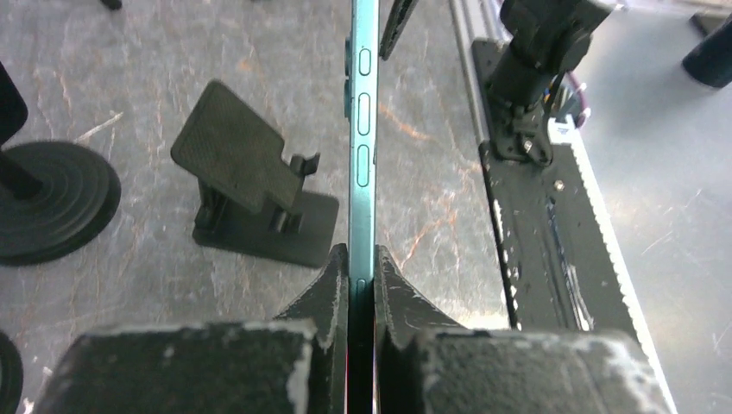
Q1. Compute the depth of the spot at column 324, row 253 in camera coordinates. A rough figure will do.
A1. 32 centimeters

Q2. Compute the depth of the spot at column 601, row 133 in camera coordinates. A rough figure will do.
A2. 46 centimeters

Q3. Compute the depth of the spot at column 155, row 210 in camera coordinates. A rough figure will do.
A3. 32 centimeters

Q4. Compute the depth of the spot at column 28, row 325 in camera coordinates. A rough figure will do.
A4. 26 centimeters

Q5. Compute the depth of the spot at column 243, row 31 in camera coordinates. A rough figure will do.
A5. 45 centimeters

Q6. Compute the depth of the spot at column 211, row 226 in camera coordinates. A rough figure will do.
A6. 31 centimeters

